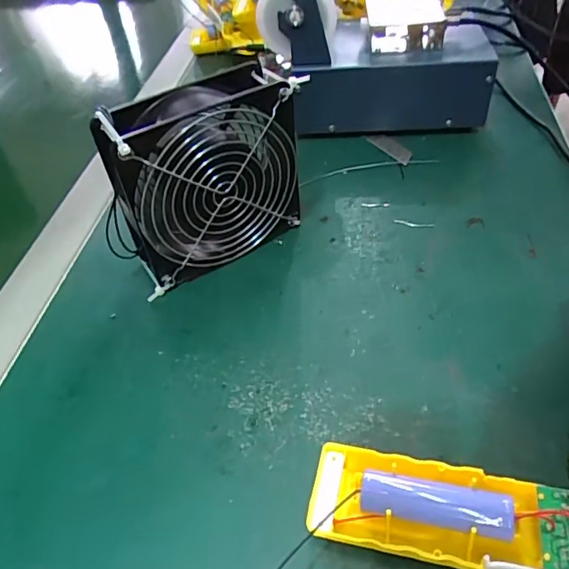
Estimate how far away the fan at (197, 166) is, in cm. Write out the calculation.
Edges: (95, 145), (303, 79)
Physical size: about 15.1 cm
Apparent size = sqrt((303 - 95)^2 + (145 - 79)^2) = 218 px
Focal length: about 500 px
Depth = focal length * physical size / apparent size = 500 * 15.1 / 218 = 34.6 cm
